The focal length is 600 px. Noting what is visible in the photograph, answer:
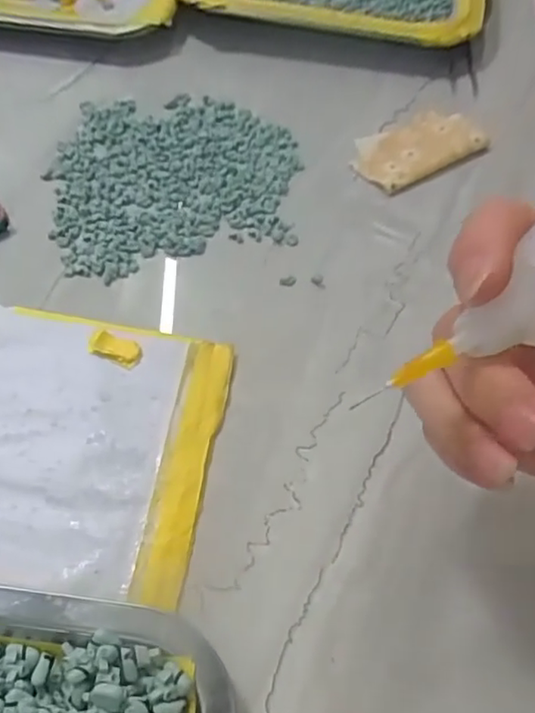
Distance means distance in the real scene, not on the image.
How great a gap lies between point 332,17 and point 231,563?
1.062 ft

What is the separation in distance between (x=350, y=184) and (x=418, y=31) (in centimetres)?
10.8

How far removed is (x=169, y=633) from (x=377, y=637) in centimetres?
8.7

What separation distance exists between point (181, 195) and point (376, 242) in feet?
0.343

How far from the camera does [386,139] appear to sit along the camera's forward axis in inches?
15.41

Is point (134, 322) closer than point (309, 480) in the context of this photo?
No

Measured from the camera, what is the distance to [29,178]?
1.106ft

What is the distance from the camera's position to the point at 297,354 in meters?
0.300

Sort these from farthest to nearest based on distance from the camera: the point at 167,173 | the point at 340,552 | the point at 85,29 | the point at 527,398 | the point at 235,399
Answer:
1. the point at 85,29
2. the point at 167,173
3. the point at 235,399
4. the point at 340,552
5. the point at 527,398

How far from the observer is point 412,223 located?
362 millimetres

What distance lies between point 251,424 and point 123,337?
0.072 m

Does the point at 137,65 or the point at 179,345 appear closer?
the point at 179,345

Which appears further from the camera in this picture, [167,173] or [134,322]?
[167,173]

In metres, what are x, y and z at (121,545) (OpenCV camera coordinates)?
(-0.059, 0.077, 0.228)

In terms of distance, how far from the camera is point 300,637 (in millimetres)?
222

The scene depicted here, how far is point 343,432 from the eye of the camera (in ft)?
0.916

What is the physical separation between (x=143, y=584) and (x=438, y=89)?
13.33 inches

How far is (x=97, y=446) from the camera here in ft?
0.815

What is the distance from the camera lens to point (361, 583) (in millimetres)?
239

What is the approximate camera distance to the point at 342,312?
31.9 cm

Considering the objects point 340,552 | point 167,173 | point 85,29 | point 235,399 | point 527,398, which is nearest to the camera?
point 527,398

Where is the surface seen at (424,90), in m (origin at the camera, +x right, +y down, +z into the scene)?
(0.086, -0.144, 0.426)

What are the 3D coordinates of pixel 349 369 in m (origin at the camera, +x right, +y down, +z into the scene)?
(0.037, 0.011, 0.301)
